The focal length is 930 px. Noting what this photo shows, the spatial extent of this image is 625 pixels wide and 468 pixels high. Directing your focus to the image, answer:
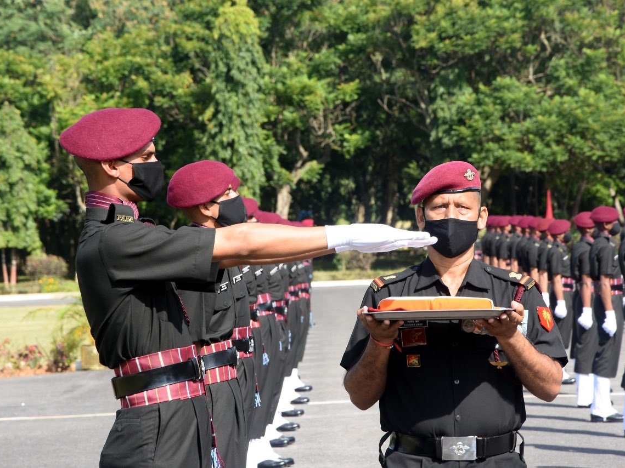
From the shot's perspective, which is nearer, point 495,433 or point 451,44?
point 495,433

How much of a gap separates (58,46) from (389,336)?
158ft

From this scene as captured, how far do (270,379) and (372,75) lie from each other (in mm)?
34741

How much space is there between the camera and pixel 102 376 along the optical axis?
48.5 ft

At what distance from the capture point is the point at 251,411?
6961 millimetres

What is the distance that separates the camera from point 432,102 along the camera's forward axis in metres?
40.2

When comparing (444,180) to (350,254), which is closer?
(444,180)

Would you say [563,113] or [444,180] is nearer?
[444,180]

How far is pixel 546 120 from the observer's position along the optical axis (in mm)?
36076

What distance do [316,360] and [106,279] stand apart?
12590 millimetres

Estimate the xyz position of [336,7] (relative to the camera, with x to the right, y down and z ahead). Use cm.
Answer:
(108, -1033, 4252)

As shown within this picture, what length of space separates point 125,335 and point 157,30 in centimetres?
3981

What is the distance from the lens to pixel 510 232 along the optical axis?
2352 cm

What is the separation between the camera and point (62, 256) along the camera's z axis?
49.8 m

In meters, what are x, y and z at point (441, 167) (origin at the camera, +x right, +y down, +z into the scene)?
(0.55, -0.28, 3.92)

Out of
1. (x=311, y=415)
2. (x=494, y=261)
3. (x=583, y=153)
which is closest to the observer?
(x=311, y=415)

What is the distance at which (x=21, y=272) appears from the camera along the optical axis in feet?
157

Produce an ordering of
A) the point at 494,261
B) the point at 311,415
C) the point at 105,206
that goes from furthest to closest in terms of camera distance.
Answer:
the point at 494,261 → the point at 311,415 → the point at 105,206

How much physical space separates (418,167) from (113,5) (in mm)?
19264

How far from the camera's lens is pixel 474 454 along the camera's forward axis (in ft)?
11.9

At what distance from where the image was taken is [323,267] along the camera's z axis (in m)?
47.5

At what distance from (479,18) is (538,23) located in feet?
8.95

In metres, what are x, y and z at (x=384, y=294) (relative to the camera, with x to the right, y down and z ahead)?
(0.30, 0.25, 3.86)
